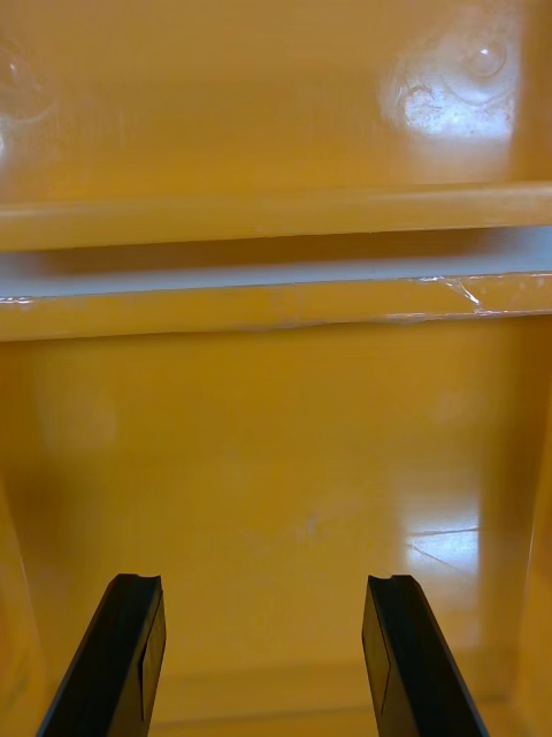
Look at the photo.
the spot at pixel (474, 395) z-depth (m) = 0.245
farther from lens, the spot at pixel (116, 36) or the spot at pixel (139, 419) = spot at pixel (139, 419)
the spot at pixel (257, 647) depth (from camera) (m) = 0.287
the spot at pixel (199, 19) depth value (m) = 0.192
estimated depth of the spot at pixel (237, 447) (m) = 0.247
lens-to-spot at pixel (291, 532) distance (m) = 0.264
